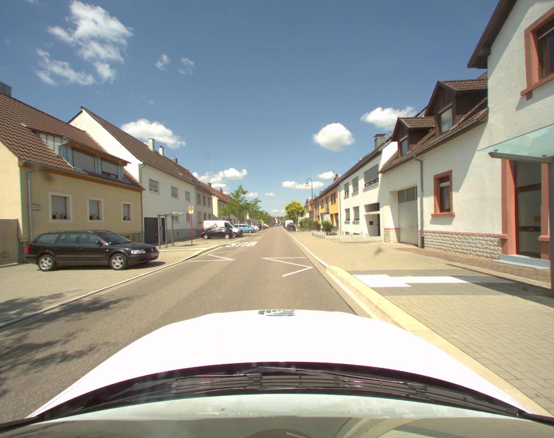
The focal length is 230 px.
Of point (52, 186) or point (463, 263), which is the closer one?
point (463, 263)

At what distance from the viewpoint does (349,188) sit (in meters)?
25.0

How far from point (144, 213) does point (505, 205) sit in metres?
23.4

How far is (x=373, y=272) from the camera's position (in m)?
6.35

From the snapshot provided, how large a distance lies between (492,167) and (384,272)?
600cm

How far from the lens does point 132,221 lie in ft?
60.7

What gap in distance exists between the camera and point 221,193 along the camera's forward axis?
216ft

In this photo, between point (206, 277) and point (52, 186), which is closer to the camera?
point (206, 277)

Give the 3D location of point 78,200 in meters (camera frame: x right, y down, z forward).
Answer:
(-12.03, -1.10, 13.57)

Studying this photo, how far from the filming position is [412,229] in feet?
45.7

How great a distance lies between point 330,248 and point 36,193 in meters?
15.6

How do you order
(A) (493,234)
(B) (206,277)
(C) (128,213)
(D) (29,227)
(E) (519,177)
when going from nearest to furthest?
(B) (206,277) < (E) (519,177) < (A) (493,234) < (D) (29,227) < (C) (128,213)

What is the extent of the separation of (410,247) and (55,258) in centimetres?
1606

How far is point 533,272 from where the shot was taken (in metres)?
5.89

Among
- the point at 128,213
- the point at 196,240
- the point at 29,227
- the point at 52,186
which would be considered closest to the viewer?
the point at 29,227

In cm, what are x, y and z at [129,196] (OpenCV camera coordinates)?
(-1201, -181, 1834)

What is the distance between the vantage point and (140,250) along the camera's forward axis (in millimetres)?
8527

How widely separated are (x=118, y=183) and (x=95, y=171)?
1.51 metres

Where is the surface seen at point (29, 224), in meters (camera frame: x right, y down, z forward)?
(-11.97, 0.25, 10.78)

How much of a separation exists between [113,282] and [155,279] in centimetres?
114

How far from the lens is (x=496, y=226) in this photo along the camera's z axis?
25.6 ft

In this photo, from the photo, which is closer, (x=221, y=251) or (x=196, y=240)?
(x=221, y=251)

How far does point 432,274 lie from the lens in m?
5.97
